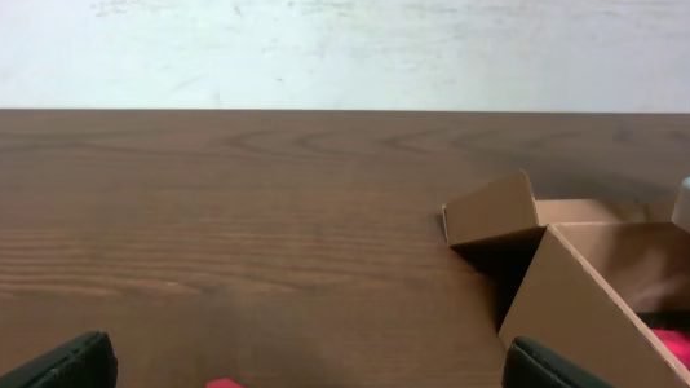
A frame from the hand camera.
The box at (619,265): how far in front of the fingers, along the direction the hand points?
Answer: 157 millimetres
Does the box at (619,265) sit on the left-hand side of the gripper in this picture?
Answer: no
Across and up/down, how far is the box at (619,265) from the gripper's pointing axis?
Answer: 204 millimetres right, 80 millimetres down
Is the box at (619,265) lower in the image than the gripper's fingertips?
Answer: no
